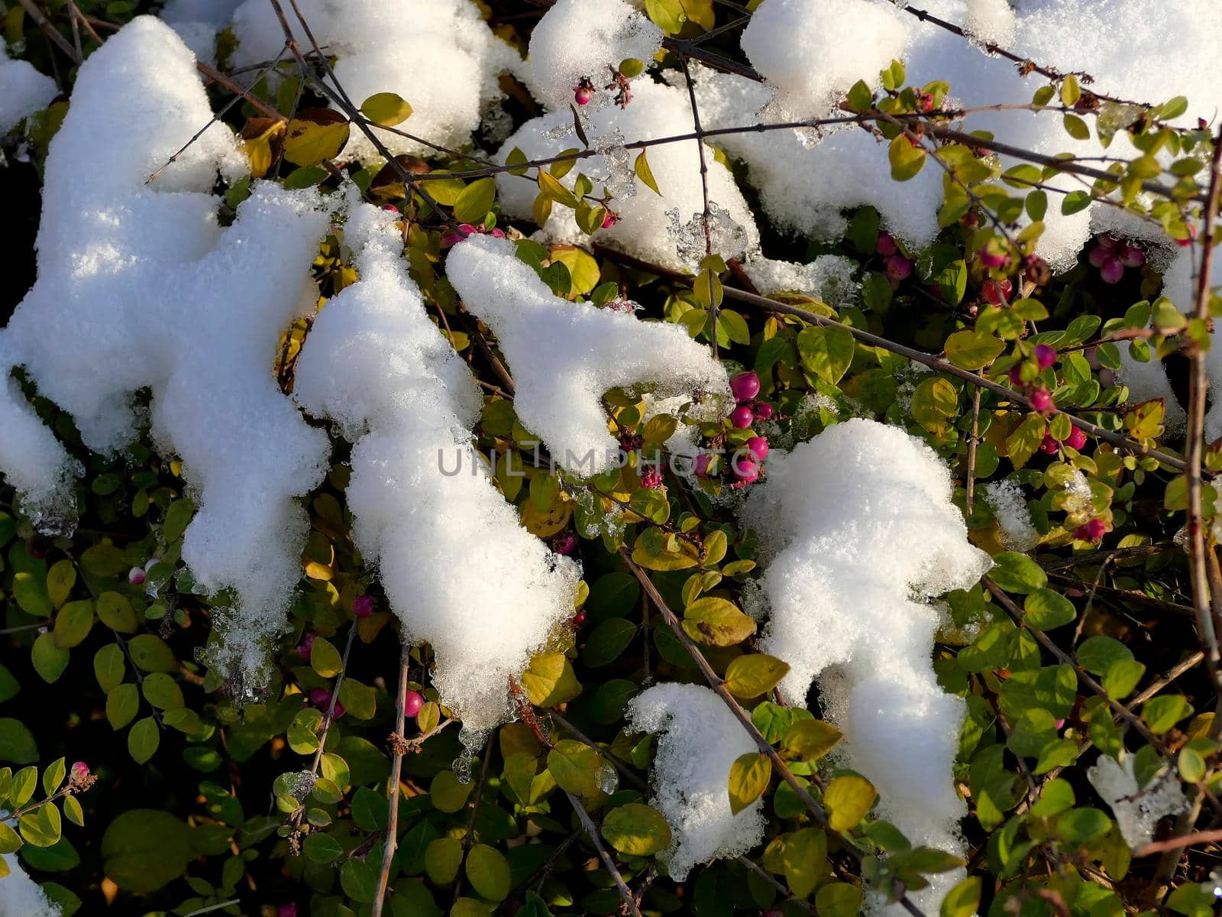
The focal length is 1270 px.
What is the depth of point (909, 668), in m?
0.353
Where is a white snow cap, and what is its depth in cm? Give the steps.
Location: (428, 483)
Edges: (347, 226), (509, 714)
Size in pixels = √((509 - 347)² + (714 - 226)²) = 514 px
Actual size ≈ 14.5 cm
Distance from the camera = focal length × actual size / size in pixels = 1270 × 14.5 / 514 = 35.8 cm
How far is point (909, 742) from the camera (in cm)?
34.3
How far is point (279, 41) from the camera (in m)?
0.450
